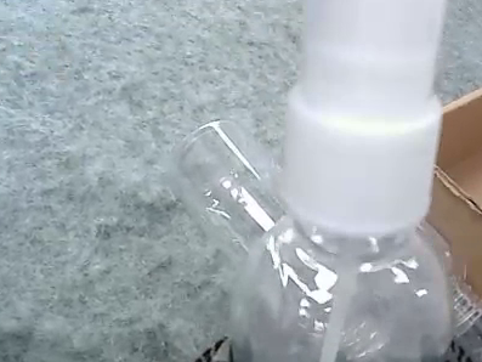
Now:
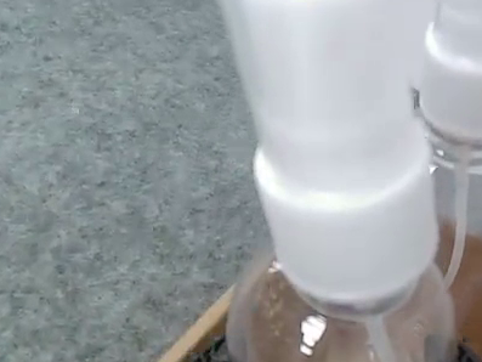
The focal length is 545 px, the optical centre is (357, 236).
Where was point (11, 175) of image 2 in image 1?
hidden
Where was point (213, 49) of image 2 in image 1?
out of view
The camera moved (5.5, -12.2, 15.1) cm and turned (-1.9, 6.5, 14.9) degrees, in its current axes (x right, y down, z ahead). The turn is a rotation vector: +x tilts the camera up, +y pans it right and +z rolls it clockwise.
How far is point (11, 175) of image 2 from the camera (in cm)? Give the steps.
Same point in image 1: hidden, so can't triangulate
Depth by eye ≈ 22.2 cm
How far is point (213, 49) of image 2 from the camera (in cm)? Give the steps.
Same point in image 1: out of view, so can't triangulate
Depth by eye ≈ 30.4 cm
